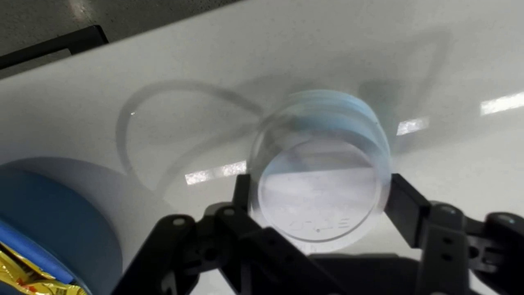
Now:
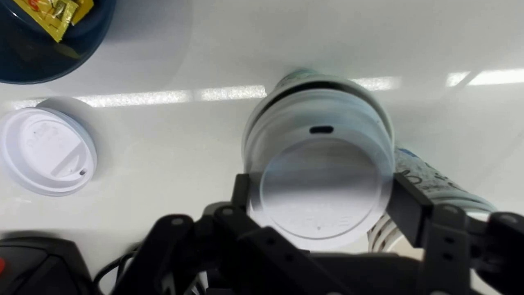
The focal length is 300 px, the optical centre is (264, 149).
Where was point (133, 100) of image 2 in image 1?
out of view
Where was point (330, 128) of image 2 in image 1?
moved
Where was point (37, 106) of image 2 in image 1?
out of view
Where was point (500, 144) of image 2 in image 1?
out of view
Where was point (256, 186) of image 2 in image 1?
moved
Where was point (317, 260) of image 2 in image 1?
on the gripper
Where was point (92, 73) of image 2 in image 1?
out of view
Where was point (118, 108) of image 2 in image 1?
out of view
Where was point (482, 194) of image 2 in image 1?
out of view
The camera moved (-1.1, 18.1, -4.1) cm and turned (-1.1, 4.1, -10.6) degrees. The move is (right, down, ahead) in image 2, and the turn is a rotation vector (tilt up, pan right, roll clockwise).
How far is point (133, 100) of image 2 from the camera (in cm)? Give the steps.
Match in image 1: out of view, so can't triangulate
Depth ≈ 28.7 cm
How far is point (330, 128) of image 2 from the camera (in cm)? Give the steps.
Match in image 1: it moved, so can't triangulate
Depth ≈ 13.7 cm
